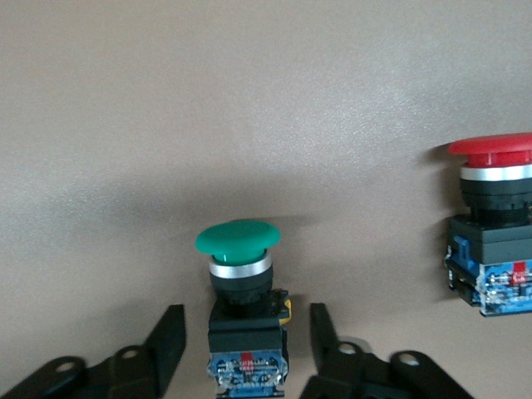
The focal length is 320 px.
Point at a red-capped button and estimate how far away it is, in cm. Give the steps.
Location: (503, 150)
Edges: (489, 136), (492, 166)
Span in pixels = sqrt((492 - 489)^2 + (166 - 136)^2) = 30 px
Real span ≈ 1.3 cm
Distance from the camera = focal length * real span / span in pixels = 320 * 1.3 / 30 = 13.9 cm
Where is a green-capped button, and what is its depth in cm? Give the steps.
Location: (237, 243)
Edges: (195, 243), (276, 243)
Span in pixels = 276 - 195 = 81 px
Real span ≈ 3.5 cm
Distance from the camera = focal length * real span / span in pixels = 320 * 3.5 / 81 = 13.8 cm
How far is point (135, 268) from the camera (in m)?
0.169
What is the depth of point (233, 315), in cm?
14.4
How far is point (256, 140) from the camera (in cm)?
15.9
